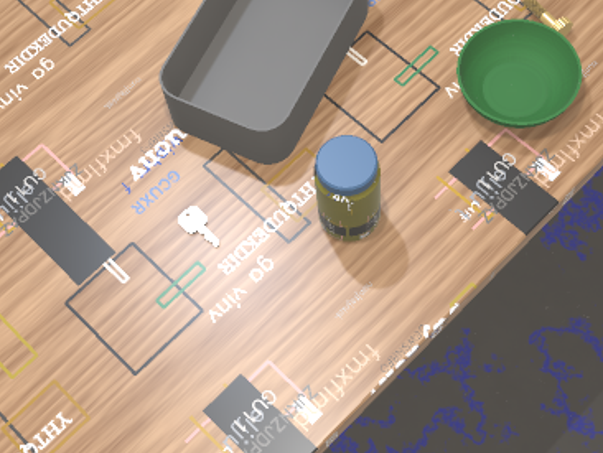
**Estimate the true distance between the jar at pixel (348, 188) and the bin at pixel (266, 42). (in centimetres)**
26.9 cm

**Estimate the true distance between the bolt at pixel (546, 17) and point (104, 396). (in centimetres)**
58.3 cm

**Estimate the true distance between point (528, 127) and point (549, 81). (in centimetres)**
7.1 cm

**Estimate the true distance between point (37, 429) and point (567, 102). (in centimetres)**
59.2 cm

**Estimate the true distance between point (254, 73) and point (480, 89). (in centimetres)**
23.3 cm

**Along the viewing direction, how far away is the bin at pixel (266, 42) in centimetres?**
119.1 cm

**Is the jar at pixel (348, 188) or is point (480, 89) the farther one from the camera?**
point (480, 89)

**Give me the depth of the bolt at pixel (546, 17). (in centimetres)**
116.2 cm

